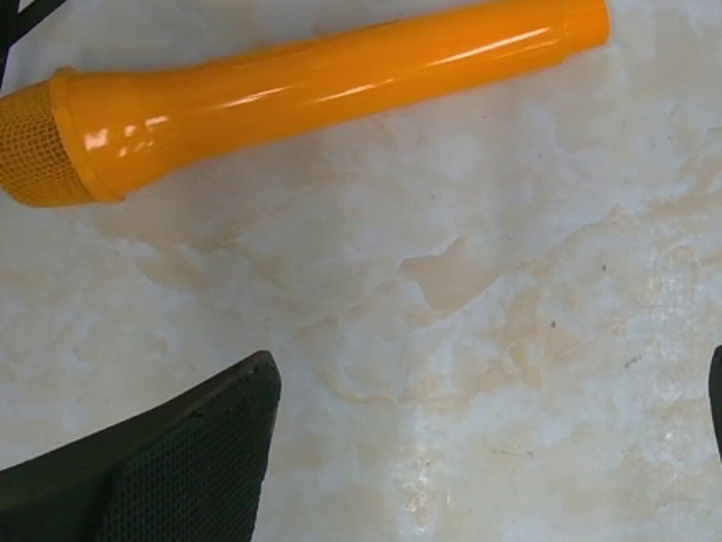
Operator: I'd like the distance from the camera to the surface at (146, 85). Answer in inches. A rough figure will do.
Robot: Around 11 in.
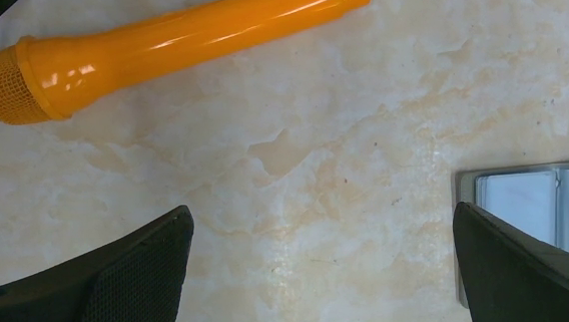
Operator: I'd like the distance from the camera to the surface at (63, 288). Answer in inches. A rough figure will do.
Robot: Around 3 in.
